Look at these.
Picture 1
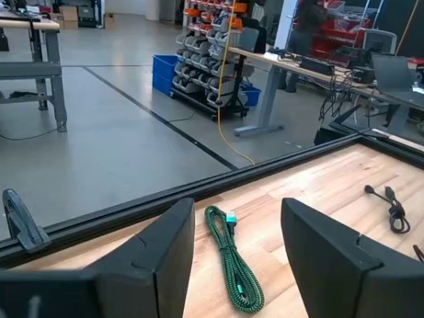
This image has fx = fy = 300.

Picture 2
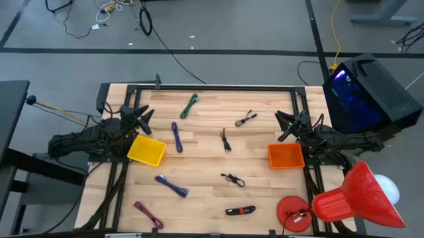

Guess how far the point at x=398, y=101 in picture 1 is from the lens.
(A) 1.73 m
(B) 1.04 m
(A) 1.73 m
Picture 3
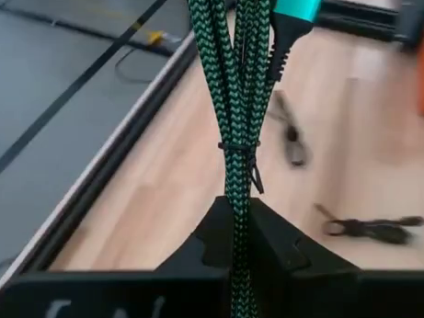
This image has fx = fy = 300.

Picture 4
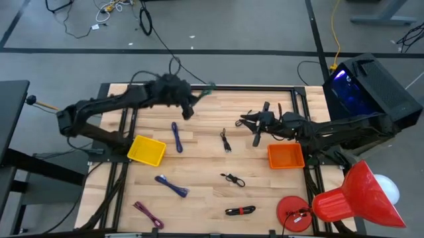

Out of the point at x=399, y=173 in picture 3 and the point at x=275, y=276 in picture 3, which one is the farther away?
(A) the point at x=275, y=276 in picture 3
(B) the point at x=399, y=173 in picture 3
(B) the point at x=399, y=173 in picture 3
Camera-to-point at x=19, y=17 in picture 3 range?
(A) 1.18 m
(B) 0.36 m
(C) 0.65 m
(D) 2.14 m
(D) 2.14 m
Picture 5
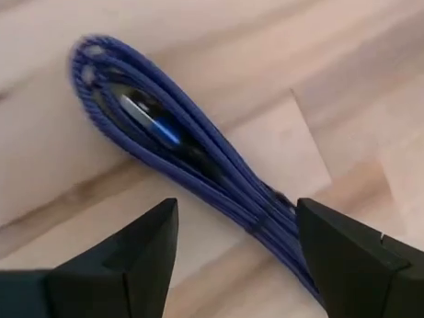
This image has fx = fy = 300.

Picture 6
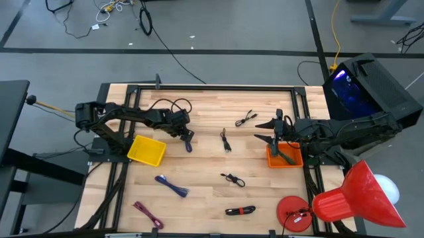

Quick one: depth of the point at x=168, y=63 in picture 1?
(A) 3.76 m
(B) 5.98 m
(A) 3.76 m
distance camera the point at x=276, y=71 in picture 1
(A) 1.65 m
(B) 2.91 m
(B) 2.91 m
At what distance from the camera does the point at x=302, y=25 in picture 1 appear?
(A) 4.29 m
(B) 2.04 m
(A) 4.29 m
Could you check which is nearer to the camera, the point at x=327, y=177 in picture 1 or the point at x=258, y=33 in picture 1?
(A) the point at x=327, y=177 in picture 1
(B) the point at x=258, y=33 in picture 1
(A) the point at x=327, y=177 in picture 1
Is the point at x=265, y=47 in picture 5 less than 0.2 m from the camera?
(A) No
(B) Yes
(B) Yes
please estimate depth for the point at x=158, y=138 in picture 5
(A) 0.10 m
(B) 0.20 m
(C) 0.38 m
(A) 0.10 m
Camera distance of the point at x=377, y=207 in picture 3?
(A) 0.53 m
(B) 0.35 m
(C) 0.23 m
(B) 0.35 m
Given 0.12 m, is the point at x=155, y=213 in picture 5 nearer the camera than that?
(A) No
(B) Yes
(B) Yes
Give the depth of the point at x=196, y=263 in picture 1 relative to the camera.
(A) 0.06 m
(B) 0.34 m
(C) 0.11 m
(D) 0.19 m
(B) 0.34 m
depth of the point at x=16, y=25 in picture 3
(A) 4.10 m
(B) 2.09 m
(B) 2.09 m
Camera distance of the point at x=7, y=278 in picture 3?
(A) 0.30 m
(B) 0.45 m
(A) 0.30 m
